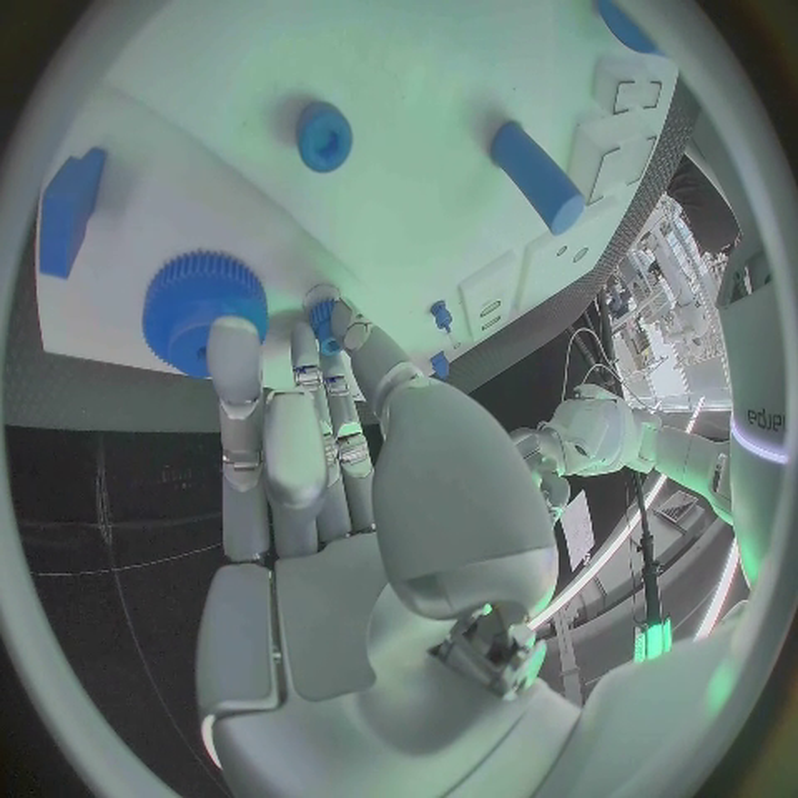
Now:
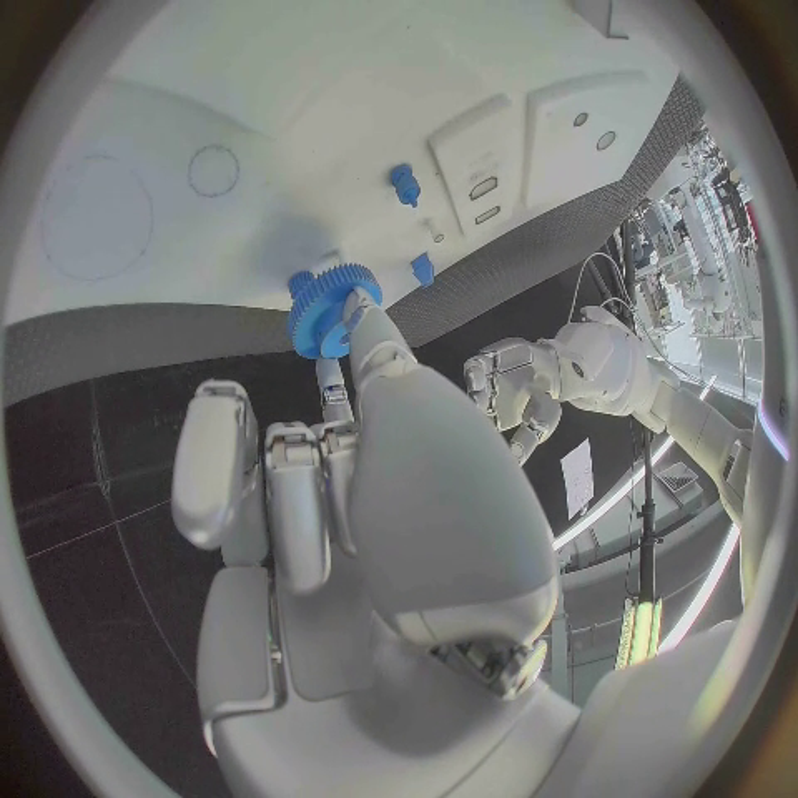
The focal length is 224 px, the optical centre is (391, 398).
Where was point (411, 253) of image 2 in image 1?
[431, 352]
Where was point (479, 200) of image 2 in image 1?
[486, 316]
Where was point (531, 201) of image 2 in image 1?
[522, 306]
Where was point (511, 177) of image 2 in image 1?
[509, 296]
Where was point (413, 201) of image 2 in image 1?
[446, 327]
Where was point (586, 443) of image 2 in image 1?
[581, 494]
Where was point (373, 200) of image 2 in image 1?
[416, 323]
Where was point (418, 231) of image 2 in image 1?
[442, 341]
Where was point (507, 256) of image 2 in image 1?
[503, 343]
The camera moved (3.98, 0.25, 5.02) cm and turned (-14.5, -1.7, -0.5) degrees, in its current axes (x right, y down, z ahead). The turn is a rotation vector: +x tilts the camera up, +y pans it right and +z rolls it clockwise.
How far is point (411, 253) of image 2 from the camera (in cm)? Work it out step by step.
Match in image 1: (431, 352)
Lens distortion: too large to triangulate
Depth ≈ 20.1 cm
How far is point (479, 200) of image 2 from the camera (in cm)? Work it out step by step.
Match in image 1: (486, 316)
Lens distortion: too large to triangulate
Depth ≈ 14.1 cm
